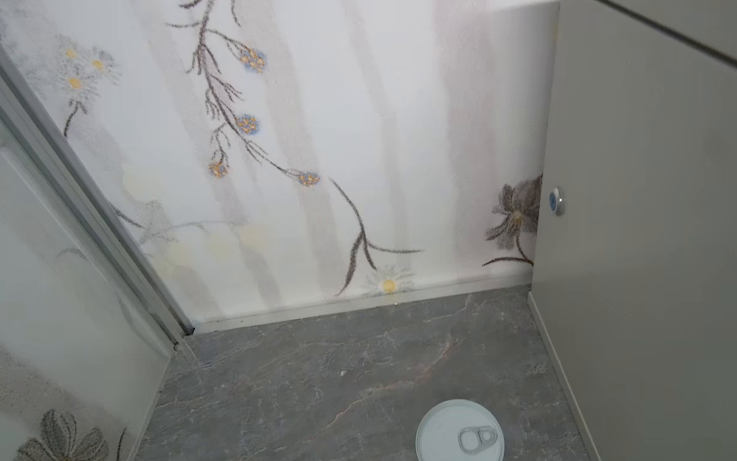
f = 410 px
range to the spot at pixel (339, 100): 0.453 m.
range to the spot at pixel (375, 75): 0.438 m.
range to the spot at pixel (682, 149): 0.188 m.
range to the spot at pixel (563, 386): 0.399 m.
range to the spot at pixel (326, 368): 0.487 m.
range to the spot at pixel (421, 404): 0.423 m.
